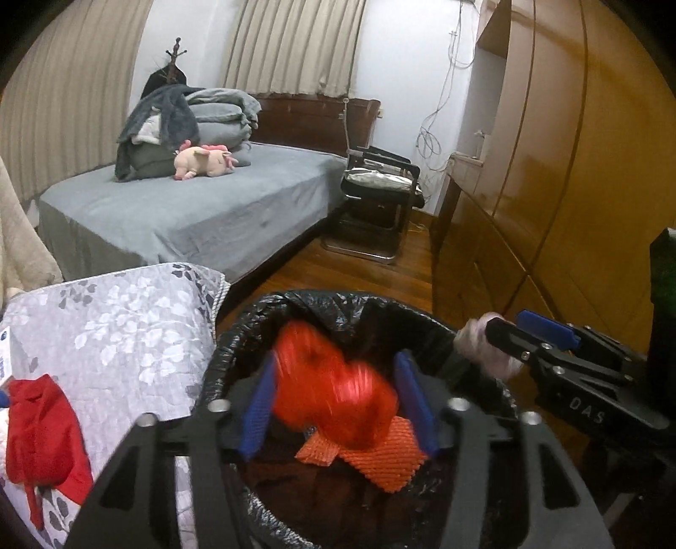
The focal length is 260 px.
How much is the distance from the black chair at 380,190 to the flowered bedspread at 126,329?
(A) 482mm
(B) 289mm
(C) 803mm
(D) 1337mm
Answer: (D) 1337mm
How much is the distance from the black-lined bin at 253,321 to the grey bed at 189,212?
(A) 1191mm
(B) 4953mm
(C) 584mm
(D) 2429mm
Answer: (C) 584mm
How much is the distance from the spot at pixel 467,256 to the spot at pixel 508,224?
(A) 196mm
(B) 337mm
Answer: (B) 337mm
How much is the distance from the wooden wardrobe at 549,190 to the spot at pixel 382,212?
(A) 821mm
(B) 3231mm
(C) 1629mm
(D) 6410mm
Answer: (C) 1629mm
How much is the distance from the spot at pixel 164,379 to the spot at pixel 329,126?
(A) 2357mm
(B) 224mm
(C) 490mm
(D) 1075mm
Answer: (A) 2357mm
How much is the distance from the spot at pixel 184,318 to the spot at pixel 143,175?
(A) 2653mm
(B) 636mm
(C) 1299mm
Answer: (C) 1299mm
